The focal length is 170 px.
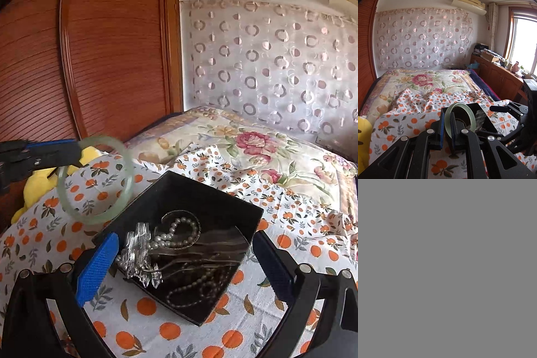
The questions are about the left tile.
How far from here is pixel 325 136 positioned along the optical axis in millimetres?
1266

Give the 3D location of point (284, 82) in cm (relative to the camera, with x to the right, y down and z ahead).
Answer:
(106.3, -101.0, 128.4)

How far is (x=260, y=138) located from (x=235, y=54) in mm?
1211

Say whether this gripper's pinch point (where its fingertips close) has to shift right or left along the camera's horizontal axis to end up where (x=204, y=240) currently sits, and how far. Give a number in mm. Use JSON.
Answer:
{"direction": "right", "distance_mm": 22}

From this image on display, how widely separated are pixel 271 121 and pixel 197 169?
147.5 centimetres

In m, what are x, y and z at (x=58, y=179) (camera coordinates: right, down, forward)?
(-0.104, -0.001, 0.119)

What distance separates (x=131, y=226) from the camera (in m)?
0.184

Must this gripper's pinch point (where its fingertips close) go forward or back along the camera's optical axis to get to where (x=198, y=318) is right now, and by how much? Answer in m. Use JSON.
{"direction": "back", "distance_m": 0.039}

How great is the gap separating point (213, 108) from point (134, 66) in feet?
2.333

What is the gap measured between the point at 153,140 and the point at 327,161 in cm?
104.6

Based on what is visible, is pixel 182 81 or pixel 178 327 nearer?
pixel 178 327

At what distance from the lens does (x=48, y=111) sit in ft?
1.892

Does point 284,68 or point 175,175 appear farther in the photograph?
point 284,68

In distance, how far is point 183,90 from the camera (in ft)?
6.795

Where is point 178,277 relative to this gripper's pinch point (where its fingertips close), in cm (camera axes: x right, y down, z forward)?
(-0.8, 5.7, 2.2)

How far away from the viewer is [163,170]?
2.042ft

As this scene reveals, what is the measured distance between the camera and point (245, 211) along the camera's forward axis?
0.166m

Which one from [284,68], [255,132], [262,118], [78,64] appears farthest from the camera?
[262,118]

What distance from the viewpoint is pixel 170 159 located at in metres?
0.809

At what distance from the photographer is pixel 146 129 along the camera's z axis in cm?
104.9

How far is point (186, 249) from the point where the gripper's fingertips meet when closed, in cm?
6.0

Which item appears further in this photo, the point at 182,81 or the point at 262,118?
the point at 182,81

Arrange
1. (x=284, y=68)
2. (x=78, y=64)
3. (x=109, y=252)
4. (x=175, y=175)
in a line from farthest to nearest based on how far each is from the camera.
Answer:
(x=284, y=68) → (x=78, y=64) → (x=175, y=175) → (x=109, y=252)

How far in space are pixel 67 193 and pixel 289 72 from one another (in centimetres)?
194.8

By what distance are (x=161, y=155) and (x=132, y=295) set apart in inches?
26.99

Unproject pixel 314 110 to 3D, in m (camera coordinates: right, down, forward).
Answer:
(1.388, -0.728, 1.224)

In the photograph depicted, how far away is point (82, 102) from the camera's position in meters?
0.683
